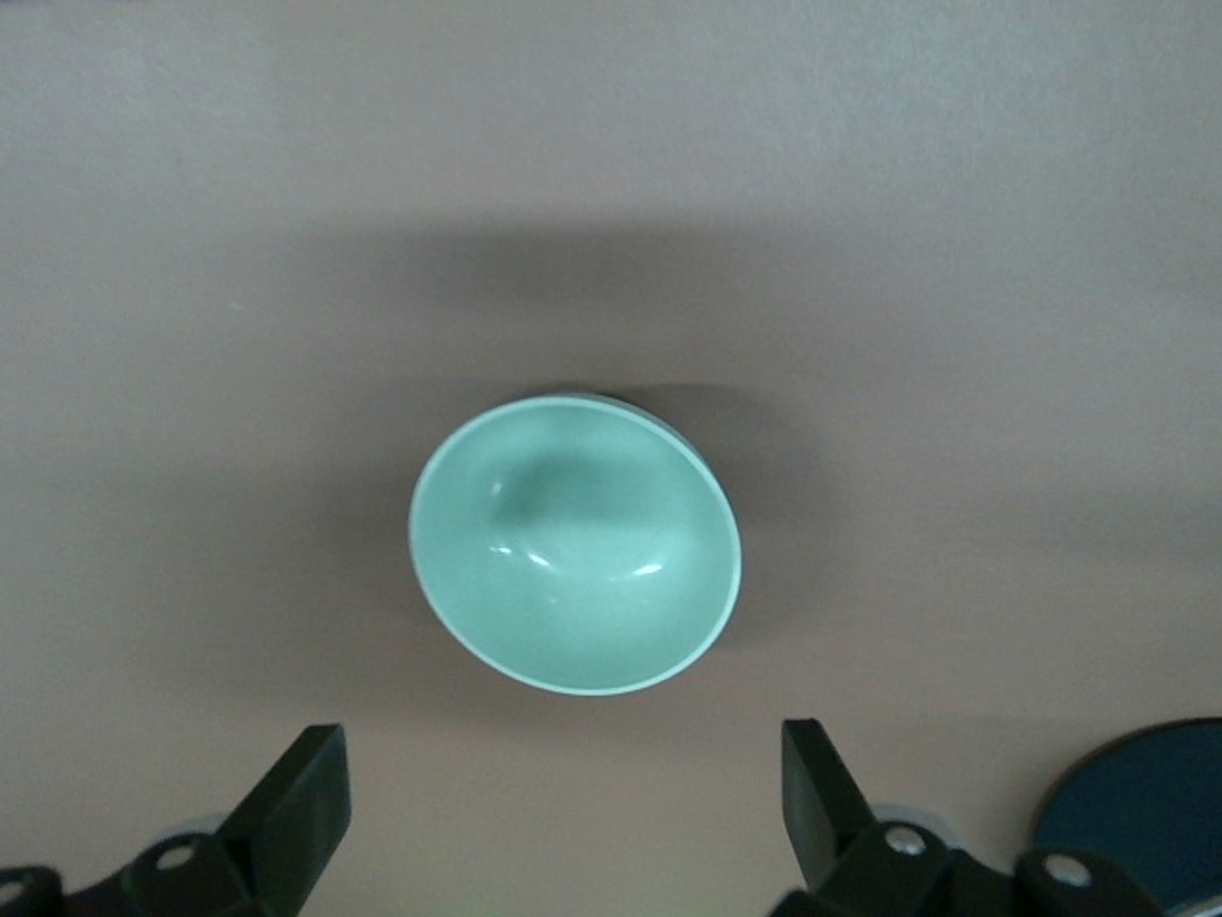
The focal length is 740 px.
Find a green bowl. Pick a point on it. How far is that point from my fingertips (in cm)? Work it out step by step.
Where the fingertips would meet: at (566, 730), depth ≈ 16.4 cm
Green bowl: at (575, 533), depth ≈ 34.7 cm
Ahead = object depth - fingertip depth = 34.7 - 16.4 = 18.3 cm
Right of the fingertips ≈ -0.8 cm
Down from the fingertips ≈ -2.6 cm
Total distance = √(ahead² + right² + down²) = √(18.3² + (-0.8)² + (-2.6)²) = 18.5 cm
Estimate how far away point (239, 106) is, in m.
0.304
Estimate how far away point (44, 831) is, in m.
0.508
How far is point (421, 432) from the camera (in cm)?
34.8
